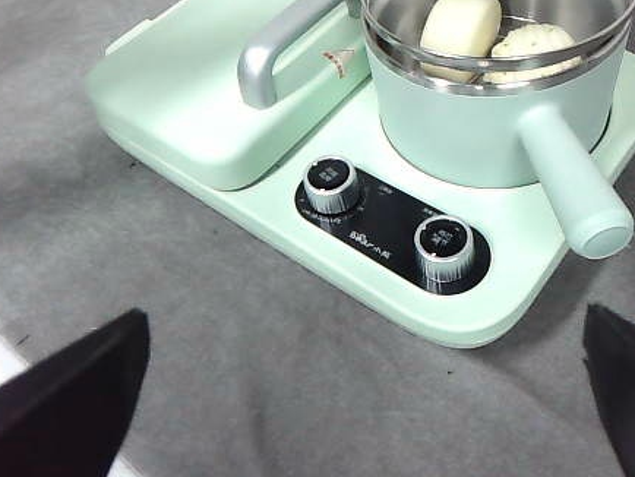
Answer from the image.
* **alignment offset from the gripper axis to the smooth cream roll located at (460, 27):** Right by 0.057 m and up by 0.008 m.
* **camera depth of the smooth cream roll located at (460, 27):** 0.404 m.
